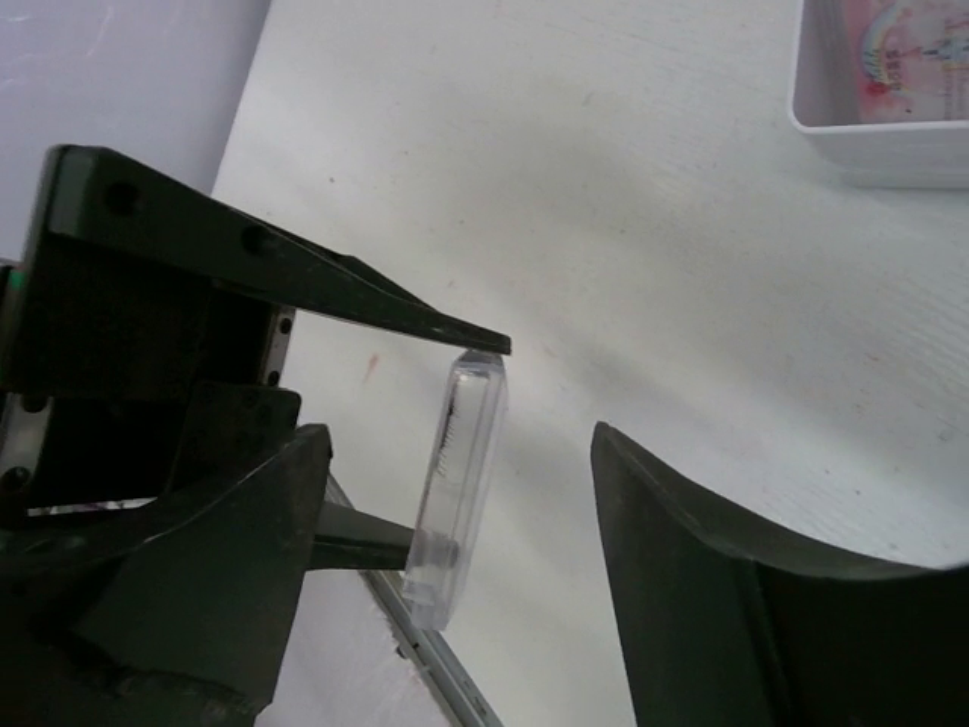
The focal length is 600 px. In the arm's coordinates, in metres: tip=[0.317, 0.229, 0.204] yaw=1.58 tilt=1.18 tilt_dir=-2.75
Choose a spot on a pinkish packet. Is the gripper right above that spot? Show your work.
Pinkish packet: pixel (910, 44)
Spot straight below the gripper: (732, 448)
Error right in the picture: about 0.090 m
Error up in the picture: about 0.125 m
Picture right, in the arm's axes = (cos(yaw), sin(yaw)) = (cos(1.58), sin(1.58)) = (-0.009, 1.000)
Picture up, in the arm's axes = (-sin(yaw), cos(yaw)) = (-1.000, -0.009)
Move = error right * picture right + error up * picture up = 0.090 * (-0.009, 1.000) + 0.125 * (-1.000, -0.009) = (-0.126, 0.089) m
New position = tip + move = (0.317, 0.229) + (-0.126, 0.089) = (0.191, 0.318) m
Length of the move = sqrt((-0.126)^2 + 0.089^2) = 0.154 m
Lined up (within 0.02 m)? 0.154 >= 0.02, so no
